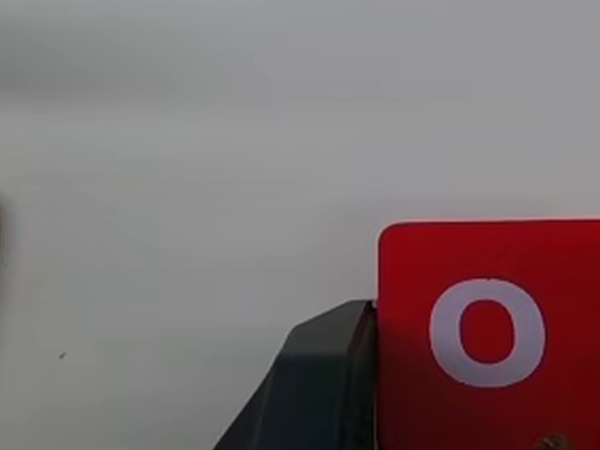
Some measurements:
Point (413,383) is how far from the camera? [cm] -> Looks like 9.2 cm.
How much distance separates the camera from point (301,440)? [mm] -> About 68 mm from the camera.
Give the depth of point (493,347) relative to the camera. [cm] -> 9.2 cm or so.
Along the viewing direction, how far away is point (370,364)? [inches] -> About 3.5 in from the camera.
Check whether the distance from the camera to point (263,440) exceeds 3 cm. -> yes
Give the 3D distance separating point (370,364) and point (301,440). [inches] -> About 0.9 in.
